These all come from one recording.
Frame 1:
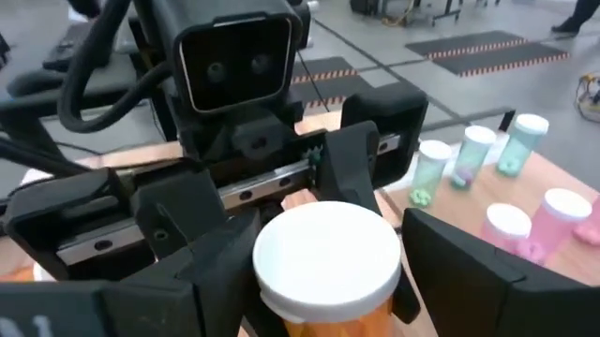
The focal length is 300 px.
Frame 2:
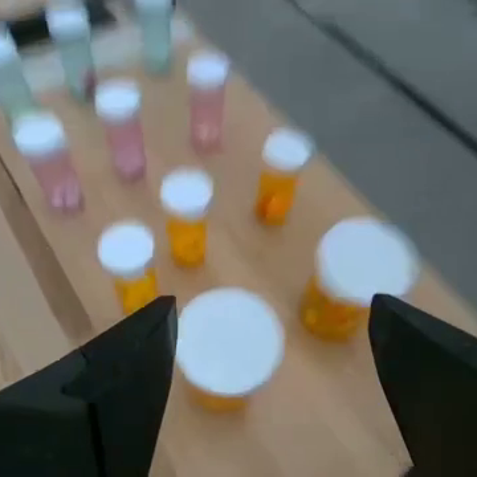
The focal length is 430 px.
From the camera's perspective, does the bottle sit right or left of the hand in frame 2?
left
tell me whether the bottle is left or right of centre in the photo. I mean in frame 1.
right
